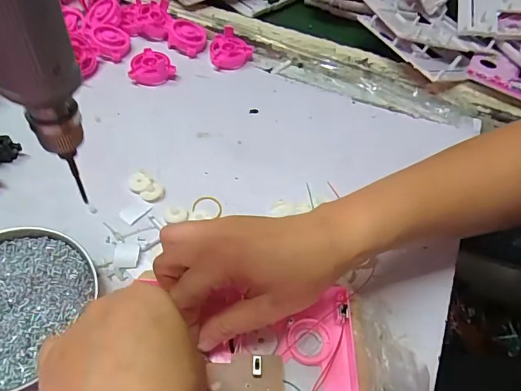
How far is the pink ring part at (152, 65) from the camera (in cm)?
49.4
